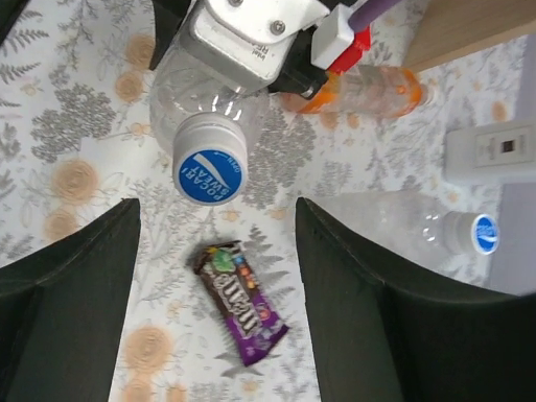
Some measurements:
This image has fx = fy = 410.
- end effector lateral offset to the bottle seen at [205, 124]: left: 0.005 meters
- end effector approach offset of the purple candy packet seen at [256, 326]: 0.055 meters
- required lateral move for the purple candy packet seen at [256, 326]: right
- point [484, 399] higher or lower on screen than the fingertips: lower
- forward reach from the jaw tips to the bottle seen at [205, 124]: 0.034 meters
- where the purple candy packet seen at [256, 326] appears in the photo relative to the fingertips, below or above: below
